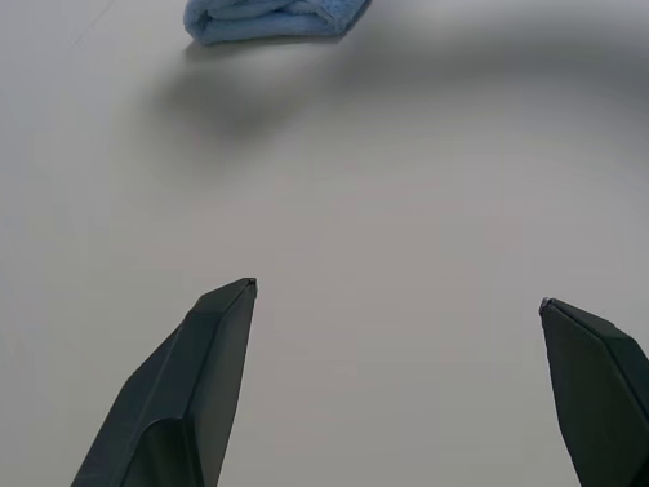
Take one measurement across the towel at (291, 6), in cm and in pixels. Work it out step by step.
Real span ≈ 13.5 cm
Opposite edges: (186, 6), (363, 6)
Span in the image = 363 - 186 = 177 px
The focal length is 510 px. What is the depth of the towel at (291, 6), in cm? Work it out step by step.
Distance = focal length · real span / span in the image = 510 · 13.5 / 177 = 38.9 cm
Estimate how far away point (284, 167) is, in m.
0.33
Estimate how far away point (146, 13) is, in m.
0.49
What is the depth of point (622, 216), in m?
0.25
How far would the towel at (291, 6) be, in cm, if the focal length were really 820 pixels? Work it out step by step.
Distance = focal length · real span / span in the image = 820 · 13.5 / 177 = 62.5 cm
